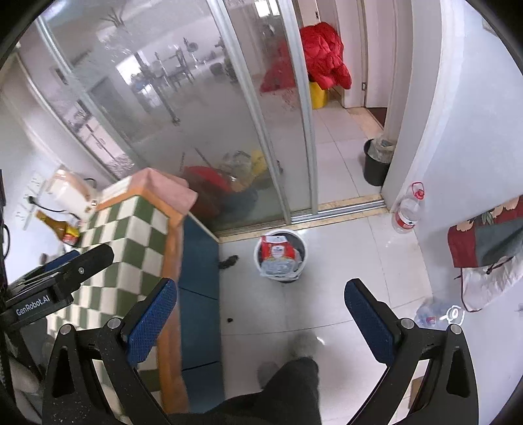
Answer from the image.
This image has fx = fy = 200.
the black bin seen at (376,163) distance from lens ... 103.4 cm.
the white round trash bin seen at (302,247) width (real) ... 24.4 cm.
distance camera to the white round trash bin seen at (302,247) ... 90.3 cm.
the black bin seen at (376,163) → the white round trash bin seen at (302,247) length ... 70.3 cm.
